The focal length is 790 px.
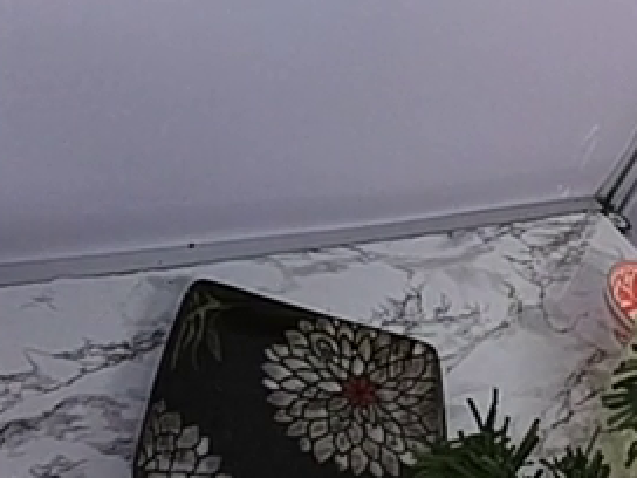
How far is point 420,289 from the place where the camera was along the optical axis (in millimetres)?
677

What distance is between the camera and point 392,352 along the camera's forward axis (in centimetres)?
58.0

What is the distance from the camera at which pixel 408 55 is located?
0.62 metres

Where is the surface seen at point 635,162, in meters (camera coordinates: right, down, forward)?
(0.380, -0.089, 0.891)

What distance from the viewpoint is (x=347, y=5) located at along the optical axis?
0.56 m

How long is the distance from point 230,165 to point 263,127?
40 millimetres

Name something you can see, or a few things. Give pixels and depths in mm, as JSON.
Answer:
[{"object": "black flower-patterned plate", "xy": [291, 406], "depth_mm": 530}]

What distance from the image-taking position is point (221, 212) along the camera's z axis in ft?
2.14

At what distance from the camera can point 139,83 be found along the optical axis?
52.9 centimetres

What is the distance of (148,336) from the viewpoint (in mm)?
550

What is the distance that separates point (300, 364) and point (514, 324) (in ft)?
0.71

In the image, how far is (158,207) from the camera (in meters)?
0.62

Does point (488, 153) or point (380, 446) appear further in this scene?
point (488, 153)

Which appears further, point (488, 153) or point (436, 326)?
point (488, 153)

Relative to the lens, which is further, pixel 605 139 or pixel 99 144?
pixel 605 139

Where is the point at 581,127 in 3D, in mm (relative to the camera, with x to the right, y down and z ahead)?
(283, -119, 813)

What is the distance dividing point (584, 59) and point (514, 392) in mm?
340

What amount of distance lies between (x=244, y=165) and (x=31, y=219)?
17.4 cm
